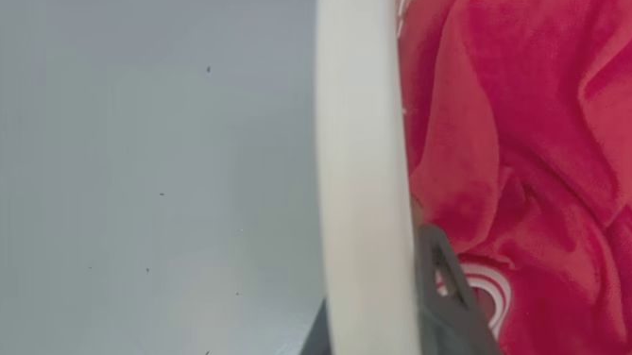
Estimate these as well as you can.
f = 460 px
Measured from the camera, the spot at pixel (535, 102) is 13.4 cm away.
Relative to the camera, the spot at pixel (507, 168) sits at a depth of 13.9 cm.
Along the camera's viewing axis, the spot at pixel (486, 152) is 12.2 cm out.
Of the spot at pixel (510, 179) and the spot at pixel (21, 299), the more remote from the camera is the spot at pixel (21, 299).
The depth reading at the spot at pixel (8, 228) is 25.4 cm.
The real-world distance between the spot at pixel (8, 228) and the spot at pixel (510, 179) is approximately 24.1 cm.
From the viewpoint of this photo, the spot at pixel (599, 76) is 12.9 cm away.
